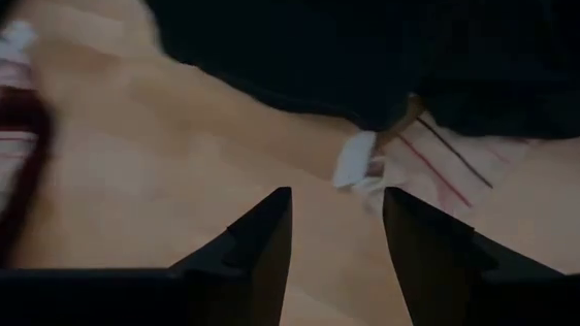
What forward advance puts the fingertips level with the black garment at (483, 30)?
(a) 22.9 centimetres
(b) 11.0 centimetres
b
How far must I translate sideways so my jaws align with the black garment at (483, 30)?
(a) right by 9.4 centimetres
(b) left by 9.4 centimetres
a
